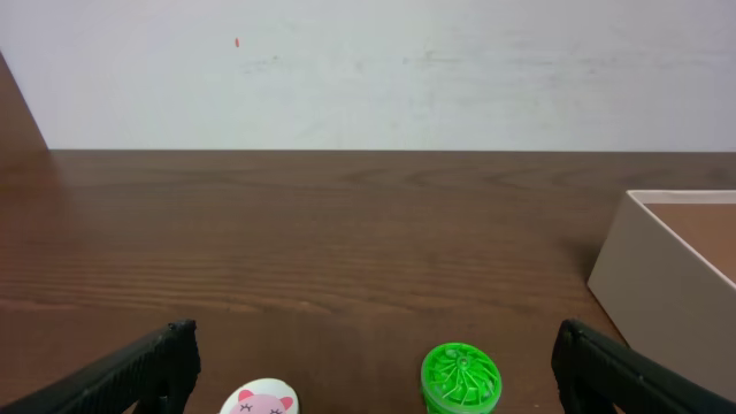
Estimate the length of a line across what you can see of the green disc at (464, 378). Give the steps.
Real size ≈ 5.0 cm
Edge pixels: (421, 378), (499, 378)
Size in pixels = 499 - 421 = 78 px
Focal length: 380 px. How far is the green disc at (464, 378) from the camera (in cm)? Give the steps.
Distance = focal length * real size / size in pixels = 380 * 5.0 / 78 = 24.4 cm
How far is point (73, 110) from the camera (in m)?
0.578
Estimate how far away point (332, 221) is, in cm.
43.5
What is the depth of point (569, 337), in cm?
9.0
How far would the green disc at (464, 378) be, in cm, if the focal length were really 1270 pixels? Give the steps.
Distance = focal length * real size / size in pixels = 1270 * 5.0 / 78 = 81.4 cm
